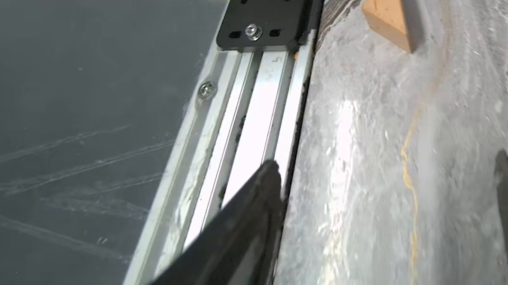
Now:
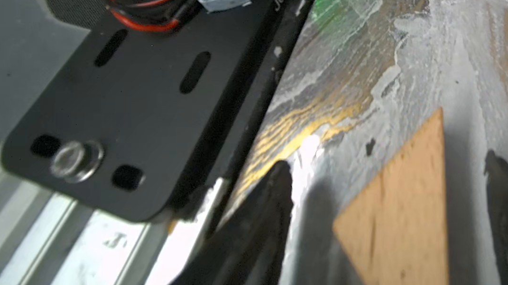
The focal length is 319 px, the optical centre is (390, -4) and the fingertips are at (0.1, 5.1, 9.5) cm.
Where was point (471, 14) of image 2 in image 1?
out of view
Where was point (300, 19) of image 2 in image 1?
out of view
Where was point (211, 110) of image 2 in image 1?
[301, 2]
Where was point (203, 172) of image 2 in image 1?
[305, 27]
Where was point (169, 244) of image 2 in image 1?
[298, 54]
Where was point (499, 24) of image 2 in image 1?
out of view
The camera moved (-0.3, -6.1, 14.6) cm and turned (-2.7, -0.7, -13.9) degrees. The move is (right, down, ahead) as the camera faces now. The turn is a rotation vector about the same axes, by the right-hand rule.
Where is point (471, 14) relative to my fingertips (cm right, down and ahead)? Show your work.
In image 1: out of view, so can't triangulate
Depth: about 13.9 cm
Right of the camera = (x - centre x) * depth / focal length = (471 - 390) * 13.9 / 319 = 3.5 cm
Down from the camera = (y - centre y) * depth / focal length = (14 - (-4)) * 13.9 / 319 = 0.8 cm
Offset = (right, down, depth) - fingertips = (3.5, 0.8, 13.9) - (0.1, 5.1, 9.5) = (3.4, -4.3, 4.4) cm
Between the fingers? no
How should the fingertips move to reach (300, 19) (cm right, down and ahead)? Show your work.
In image 1: out of view, so can't triangulate
Depth: about 14.2 cm
Right of the camera = (x - centre x) * depth / focal length = (300 - 390) * 14.2 / 319 = -4.0 cm
Down from the camera = (y - centre y) * depth / focal length = (19 - (-4)) * 14.2 / 319 = 1.0 cm
Offset = (right, down, depth) - fingertips = (-4.0, 1.0, 14.2) - (0.1, 5.1, 9.5) = (-4.1, -4.1, 4.7) cm
Between the fingers? no
